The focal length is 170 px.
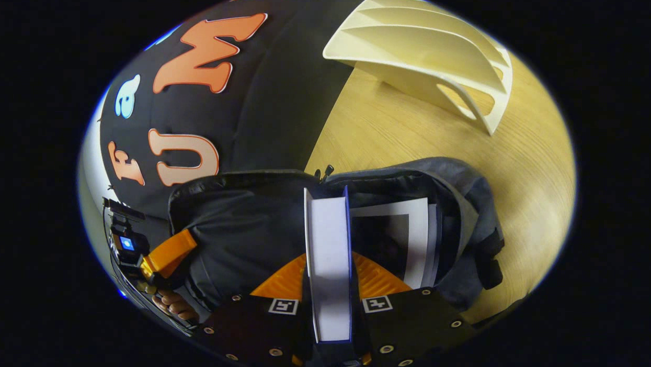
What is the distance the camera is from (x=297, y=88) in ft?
1.510

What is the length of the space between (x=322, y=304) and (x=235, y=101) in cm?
57.5

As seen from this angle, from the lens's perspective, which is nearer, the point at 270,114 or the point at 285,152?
the point at 270,114

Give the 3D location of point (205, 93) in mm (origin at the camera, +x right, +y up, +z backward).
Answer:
(-359, 311, -336)

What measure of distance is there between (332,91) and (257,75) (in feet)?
0.885

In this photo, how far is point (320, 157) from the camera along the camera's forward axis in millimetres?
616

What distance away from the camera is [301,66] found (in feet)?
1.315

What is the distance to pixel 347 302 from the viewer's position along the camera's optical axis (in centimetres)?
10.1

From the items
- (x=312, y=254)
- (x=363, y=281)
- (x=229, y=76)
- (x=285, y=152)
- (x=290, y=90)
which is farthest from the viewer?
(x=285, y=152)

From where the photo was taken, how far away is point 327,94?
51.7cm

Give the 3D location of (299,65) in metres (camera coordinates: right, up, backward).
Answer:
(-0.079, 0.418, -0.393)

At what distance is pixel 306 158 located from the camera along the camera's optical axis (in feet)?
2.338

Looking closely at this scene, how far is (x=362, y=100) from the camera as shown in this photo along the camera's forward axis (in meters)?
0.406

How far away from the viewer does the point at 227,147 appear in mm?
516

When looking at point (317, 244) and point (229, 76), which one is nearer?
point (317, 244)

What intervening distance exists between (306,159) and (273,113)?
277 mm

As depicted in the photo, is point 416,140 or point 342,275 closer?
point 342,275

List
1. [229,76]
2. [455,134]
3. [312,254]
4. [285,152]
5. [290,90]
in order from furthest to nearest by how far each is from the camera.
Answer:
[285,152] > [290,90] > [229,76] > [455,134] > [312,254]

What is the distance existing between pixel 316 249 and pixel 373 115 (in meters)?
0.363

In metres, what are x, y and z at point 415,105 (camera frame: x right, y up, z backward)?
(0.168, 0.165, -0.248)

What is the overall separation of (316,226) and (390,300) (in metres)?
0.087

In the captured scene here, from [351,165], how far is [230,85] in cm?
45.4

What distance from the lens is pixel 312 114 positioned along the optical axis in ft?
1.844
